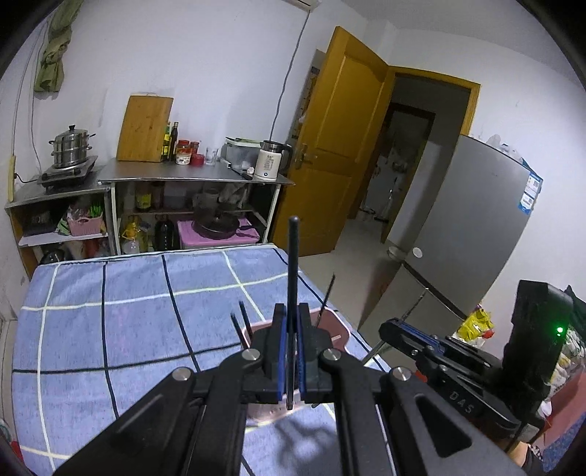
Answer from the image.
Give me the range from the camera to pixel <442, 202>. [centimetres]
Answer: About 90.4cm from the camera.
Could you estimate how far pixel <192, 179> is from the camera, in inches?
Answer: I'd estimate 41.8in.
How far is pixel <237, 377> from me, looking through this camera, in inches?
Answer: Around 2.6in.
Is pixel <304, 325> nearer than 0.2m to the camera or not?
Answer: yep
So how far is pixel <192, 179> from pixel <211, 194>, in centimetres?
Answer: About 44.6cm, straight-line.
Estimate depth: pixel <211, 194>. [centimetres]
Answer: Depth: 150.3cm.
